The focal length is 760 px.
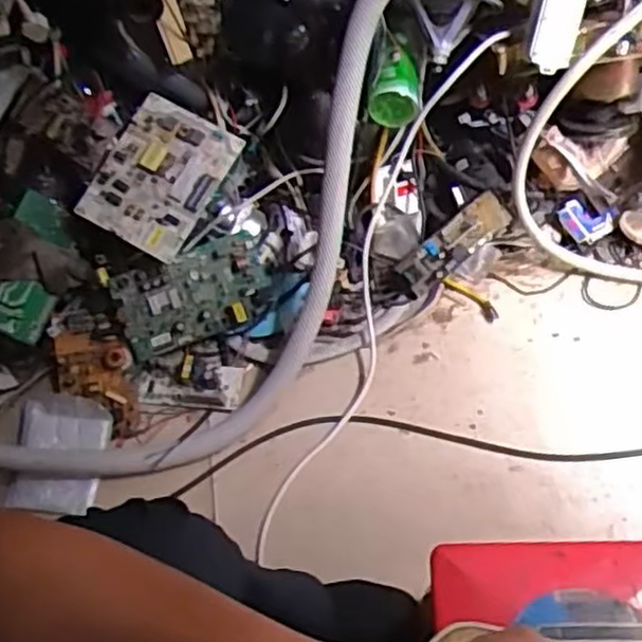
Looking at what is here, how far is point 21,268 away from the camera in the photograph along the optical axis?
101.3 cm

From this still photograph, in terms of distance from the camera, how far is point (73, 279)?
1.085m

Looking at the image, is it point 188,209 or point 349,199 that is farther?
point 349,199

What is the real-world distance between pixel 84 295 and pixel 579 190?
2.458 ft

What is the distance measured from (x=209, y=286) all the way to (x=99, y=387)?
0.210 meters

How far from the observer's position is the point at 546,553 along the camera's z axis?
2.354 ft

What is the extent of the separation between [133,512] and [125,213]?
0.574m

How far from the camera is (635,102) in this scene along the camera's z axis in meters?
1.055

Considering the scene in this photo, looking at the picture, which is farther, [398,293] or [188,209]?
[398,293]

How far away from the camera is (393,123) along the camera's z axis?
1.037 metres

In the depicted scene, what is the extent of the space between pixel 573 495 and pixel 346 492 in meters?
0.295

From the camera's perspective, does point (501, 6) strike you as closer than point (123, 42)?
Yes

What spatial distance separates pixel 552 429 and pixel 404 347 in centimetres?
23.2

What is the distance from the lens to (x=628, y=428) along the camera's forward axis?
101.8 centimetres

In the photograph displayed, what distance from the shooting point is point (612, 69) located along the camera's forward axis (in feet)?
3.168

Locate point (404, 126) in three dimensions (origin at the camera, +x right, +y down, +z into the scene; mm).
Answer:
(116, -269, 1041)

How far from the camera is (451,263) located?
107.1 centimetres

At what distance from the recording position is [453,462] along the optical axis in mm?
1012

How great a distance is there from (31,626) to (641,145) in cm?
102.1

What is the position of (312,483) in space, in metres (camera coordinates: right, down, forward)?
(-0.011, 0.218, 1.017)

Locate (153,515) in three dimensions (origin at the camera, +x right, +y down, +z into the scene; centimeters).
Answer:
(-11.2, 13.0, 50.8)
